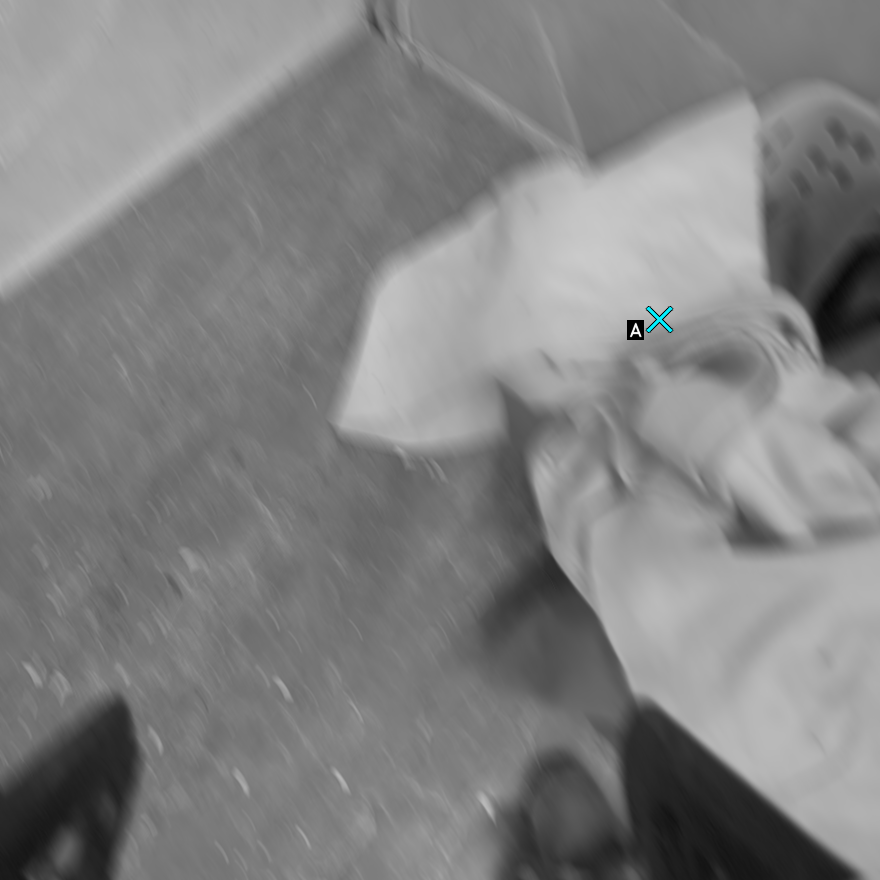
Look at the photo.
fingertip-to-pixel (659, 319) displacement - Right by 0.124 meters, up by 0.035 meters and forward by 0.150 meters
